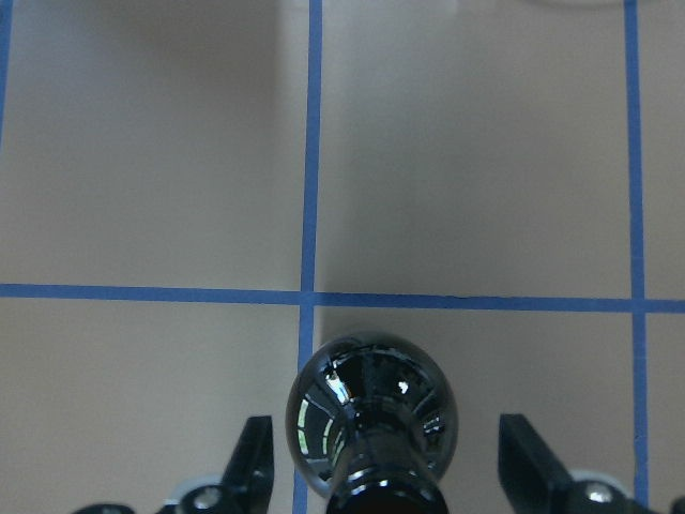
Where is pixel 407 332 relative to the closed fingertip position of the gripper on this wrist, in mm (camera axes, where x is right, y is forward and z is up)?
(32, 199, 3)

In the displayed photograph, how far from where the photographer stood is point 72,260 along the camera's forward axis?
0.365m

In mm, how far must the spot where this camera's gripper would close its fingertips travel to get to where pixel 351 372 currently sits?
40

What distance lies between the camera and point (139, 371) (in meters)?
0.358

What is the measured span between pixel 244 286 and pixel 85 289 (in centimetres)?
11.7

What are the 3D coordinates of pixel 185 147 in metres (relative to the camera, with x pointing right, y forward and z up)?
(-0.121, 0.371, 0.082)

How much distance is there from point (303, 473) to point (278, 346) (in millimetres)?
162

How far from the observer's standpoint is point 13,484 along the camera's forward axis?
13.83 inches

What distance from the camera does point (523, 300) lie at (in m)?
0.362

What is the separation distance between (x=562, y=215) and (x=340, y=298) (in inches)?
6.89

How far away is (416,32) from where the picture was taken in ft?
1.241

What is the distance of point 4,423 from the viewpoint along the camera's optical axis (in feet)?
1.165

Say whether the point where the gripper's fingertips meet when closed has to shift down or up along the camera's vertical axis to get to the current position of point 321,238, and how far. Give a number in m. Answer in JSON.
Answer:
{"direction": "up", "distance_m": 0.072}

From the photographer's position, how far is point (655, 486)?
1.149ft

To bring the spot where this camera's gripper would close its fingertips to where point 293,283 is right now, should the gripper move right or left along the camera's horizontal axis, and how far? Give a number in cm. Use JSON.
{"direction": "left", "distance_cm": 5.1}

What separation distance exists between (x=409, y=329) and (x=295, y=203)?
0.408ft

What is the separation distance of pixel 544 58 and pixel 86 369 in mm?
412

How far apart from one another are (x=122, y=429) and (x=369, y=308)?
0.197 meters

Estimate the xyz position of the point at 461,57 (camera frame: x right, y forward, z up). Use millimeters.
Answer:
(87, 377, 151)

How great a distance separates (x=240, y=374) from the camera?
1.173 ft

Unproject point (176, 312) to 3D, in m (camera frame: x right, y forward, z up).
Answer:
(-0.125, 0.361, -0.041)

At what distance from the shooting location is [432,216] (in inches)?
14.45
